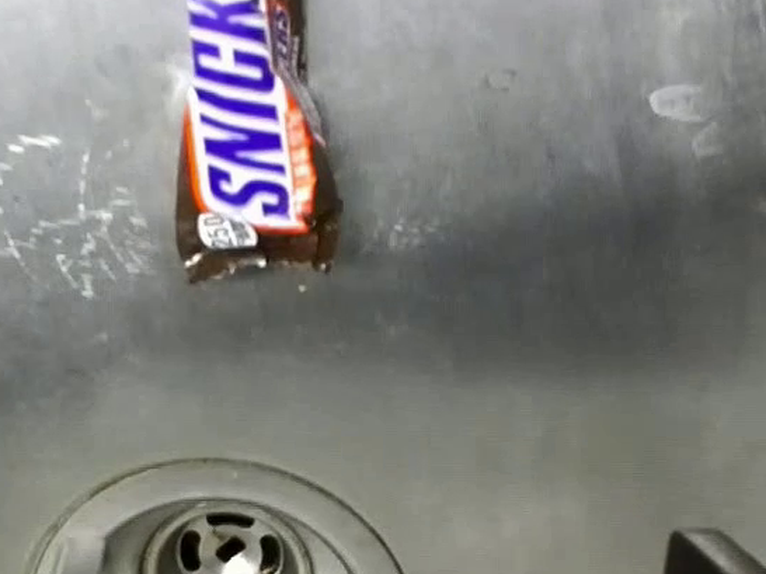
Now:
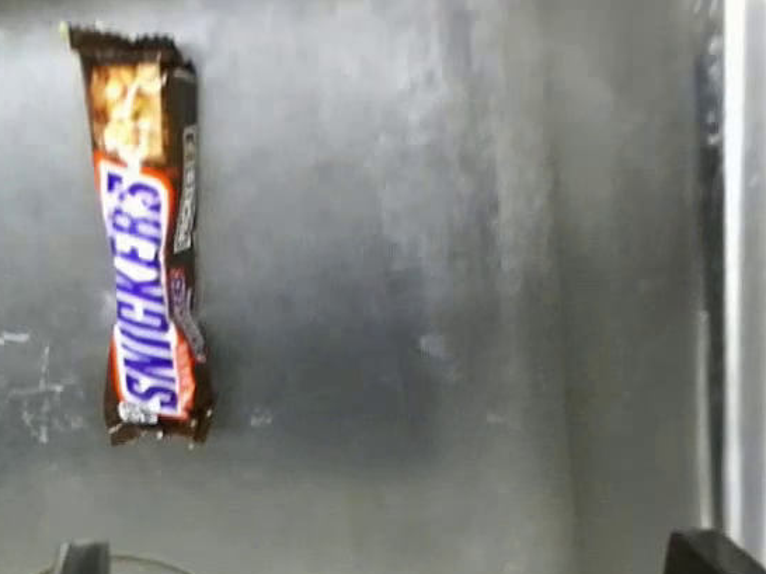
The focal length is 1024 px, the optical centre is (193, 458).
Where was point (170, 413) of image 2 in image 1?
[278, 224]
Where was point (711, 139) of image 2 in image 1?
out of view
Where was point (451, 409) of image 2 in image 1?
[693, 205]
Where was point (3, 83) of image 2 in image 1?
out of view
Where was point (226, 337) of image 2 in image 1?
[352, 117]
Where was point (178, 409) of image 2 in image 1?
[291, 216]
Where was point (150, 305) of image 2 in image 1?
[245, 44]
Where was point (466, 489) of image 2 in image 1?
[710, 328]
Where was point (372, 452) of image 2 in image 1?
[570, 282]
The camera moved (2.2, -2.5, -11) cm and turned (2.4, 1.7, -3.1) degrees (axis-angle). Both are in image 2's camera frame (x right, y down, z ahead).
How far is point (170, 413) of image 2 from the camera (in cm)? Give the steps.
In image 1: (278, 224)
Lens distortion: small
Corrected for the turn = (278, 224) rotated by (-2.4, -1.7, 3.1) degrees = (258, 273)
Parallax in y = 273 - 413 = -140 px
Pixels from centre = 273 - 458 = -185 px
Depth = (focal length * move down - pixels from centre * move ahead) / parallax = (1024 * (-2.5) - (-185) * (-11)) / (-140) = (-2560 - 2035) / (-140) = -4595 / (-140) = 32.8 cm
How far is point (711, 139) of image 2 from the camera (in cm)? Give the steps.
In image 1: out of view, so can't triangulate
Depth by eye ≈ 19.9 cm
